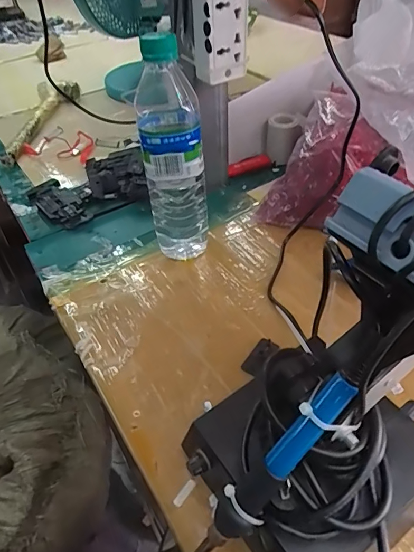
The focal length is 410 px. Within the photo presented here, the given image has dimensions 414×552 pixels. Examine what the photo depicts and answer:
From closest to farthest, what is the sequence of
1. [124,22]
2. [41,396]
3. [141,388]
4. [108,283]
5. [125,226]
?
1. [141,388]
2. [108,283]
3. [125,226]
4. [41,396]
5. [124,22]

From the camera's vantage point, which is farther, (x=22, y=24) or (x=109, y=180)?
(x=22, y=24)

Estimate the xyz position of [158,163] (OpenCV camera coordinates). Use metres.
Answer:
(-0.047, -0.109, 0.400)

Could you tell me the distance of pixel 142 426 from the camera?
34.5 centimetres

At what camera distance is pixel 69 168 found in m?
0.66

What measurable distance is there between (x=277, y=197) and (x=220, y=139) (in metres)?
0.11

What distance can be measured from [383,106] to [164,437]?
1.220 ft

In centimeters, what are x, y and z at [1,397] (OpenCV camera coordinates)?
(-28.5, 16.8, 57.2)

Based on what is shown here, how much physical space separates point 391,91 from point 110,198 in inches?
14.09

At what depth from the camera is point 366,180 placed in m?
0.18

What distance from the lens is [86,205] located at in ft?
1.83

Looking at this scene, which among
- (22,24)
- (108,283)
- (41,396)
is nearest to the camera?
(108,283)

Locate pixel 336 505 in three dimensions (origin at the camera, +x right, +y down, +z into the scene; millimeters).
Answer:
(69, 122, 219)

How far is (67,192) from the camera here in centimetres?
57.4

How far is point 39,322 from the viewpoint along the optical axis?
2.261 ft

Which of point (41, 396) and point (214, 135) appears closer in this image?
point (214, 135)

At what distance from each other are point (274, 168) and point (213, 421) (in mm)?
433

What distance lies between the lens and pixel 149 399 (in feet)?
1.18

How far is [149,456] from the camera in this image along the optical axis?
12.89 inches

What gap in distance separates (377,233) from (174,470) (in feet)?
0.80

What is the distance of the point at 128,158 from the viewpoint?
0.60m

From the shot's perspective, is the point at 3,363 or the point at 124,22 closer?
the point at 3,363

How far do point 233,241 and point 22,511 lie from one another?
39.4 centimetres
